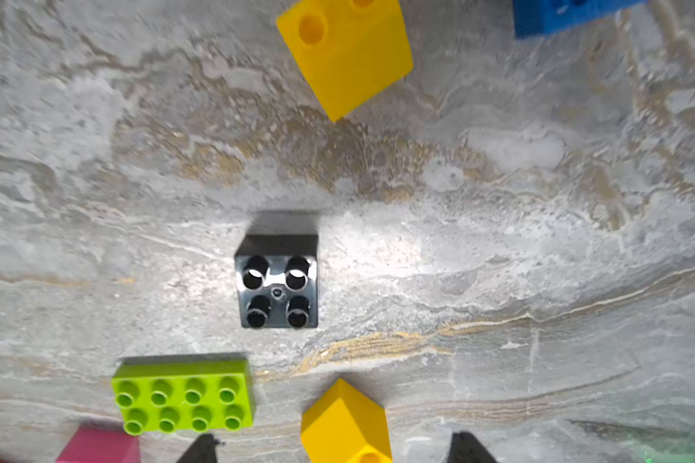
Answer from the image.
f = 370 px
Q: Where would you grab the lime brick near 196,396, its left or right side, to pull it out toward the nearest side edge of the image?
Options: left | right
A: left
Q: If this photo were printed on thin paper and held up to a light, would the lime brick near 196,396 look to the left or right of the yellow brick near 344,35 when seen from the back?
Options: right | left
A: right
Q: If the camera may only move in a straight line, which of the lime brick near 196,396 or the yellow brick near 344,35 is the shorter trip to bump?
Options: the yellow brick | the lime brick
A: the yellow brick
